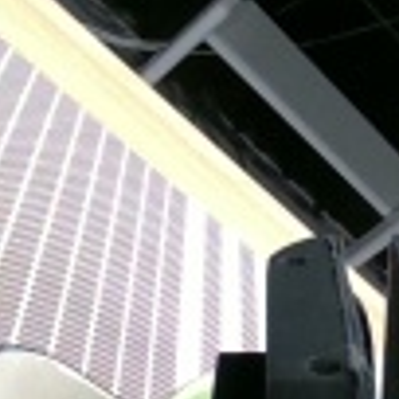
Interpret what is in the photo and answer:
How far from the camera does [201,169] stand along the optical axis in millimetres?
442

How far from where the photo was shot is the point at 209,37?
2053 mm

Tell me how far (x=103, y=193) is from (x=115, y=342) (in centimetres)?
7.9

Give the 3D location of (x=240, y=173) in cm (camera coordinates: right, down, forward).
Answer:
(2.4, -1.4, 47.6)

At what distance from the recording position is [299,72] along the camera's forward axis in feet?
6.876

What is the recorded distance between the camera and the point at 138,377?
28.9 cm

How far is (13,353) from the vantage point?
0.224m

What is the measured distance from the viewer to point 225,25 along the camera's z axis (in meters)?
2.049

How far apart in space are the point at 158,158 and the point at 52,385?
0.194 m

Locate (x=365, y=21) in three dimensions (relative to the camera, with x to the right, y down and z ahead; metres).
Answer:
(0.418, -0.443, 2.118)

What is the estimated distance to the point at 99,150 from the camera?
1.224 ft

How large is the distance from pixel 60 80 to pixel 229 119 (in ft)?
6.968

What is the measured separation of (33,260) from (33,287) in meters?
0.013

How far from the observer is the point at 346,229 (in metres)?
2.657

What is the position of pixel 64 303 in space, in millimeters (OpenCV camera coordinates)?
(-44, 35, 287)

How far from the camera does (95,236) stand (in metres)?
0.327
